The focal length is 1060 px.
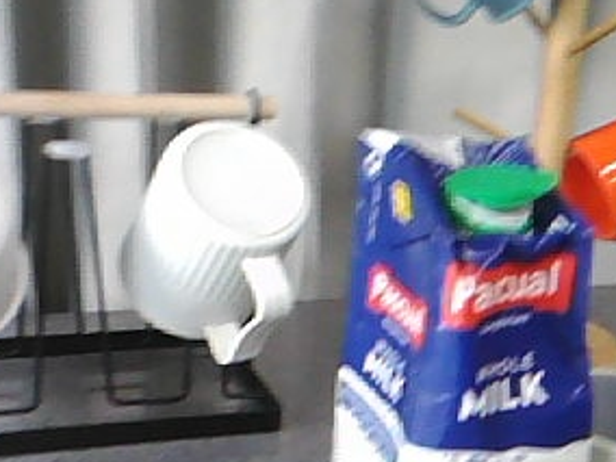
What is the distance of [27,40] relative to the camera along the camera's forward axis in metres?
0.694

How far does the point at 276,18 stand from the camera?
2.381ft

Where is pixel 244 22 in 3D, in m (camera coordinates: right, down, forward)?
(-0.043, -0.141, 0.731)

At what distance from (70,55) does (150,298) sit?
232mm

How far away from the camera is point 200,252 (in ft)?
1.645

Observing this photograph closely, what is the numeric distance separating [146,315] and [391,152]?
0.246 metres

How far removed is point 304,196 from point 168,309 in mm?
94

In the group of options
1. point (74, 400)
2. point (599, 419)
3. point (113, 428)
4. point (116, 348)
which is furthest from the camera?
point (116, 348)

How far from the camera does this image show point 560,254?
1.091ft

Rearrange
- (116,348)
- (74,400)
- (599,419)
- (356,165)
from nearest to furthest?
(599,419), (74,400), (116,348), (356,165)

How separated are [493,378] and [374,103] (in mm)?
502

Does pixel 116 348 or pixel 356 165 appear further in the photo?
pixel 356 165

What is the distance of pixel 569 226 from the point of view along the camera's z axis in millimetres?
332

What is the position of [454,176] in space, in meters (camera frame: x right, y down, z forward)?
(0.047, -0.017, 0.344)

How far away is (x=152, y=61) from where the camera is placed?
0.716 m

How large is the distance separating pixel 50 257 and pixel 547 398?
44.4cm

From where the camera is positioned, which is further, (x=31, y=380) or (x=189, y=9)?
(x=189, y=9)

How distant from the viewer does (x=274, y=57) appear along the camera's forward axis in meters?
0.735

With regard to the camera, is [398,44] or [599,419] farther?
[398,44]

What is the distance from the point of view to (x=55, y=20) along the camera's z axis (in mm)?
702

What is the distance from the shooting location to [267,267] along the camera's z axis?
1.641 feet

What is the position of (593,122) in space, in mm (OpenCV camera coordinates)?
(222, -84, 834)

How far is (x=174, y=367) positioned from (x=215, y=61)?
9.11 inches
